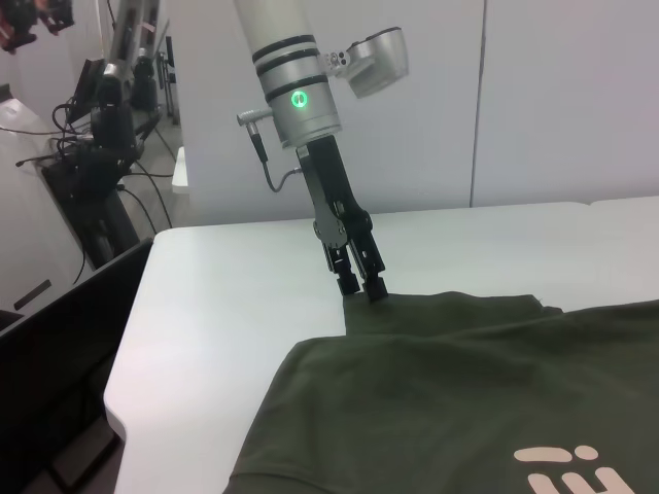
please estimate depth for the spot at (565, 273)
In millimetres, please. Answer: ~666 millimetres.
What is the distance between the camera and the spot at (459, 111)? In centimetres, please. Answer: ~83.1 centimetres.
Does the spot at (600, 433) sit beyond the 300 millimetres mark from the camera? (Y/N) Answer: Y.
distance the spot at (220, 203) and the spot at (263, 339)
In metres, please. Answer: ~0.354 metres.
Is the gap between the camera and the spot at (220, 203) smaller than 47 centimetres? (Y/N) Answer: N.
